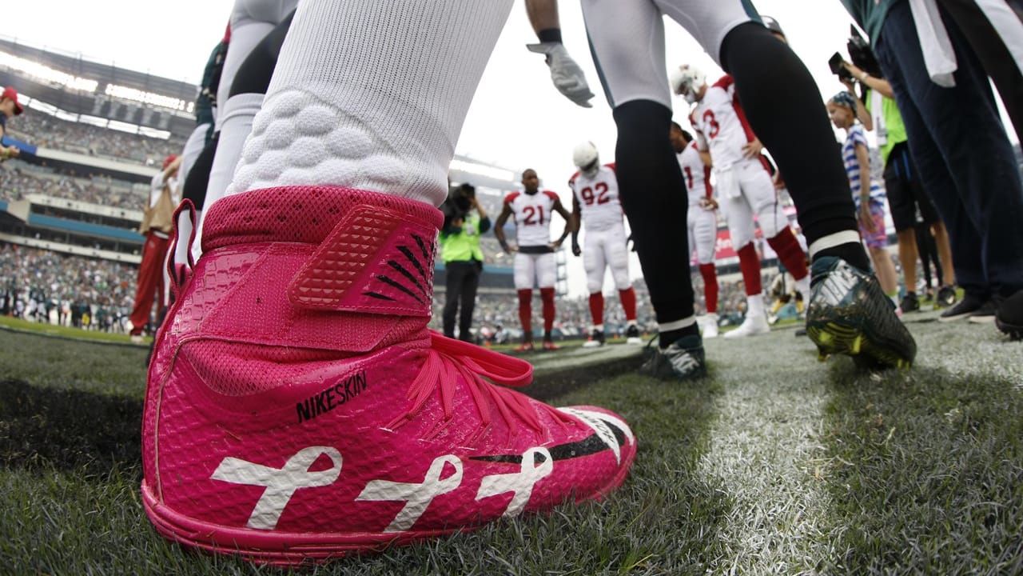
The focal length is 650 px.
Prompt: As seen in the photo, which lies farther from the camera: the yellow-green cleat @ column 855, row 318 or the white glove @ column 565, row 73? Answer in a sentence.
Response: Of the yellow-green cleat @ column 855, row 318 and the white glove @ column 565, row 73, the more distant from the viewpoint is the white glove.

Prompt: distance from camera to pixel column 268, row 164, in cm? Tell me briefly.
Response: The depth of pixel column 268, row 164 is 66 centimeters.

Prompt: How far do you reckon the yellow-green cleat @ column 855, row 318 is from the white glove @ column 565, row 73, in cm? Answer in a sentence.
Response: The white glove @ column 565, row 73 lies at a distance from the yellow-green cleat @ column 855, row 318 of about 85 centimeters.

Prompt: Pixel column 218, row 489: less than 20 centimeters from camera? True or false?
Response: false

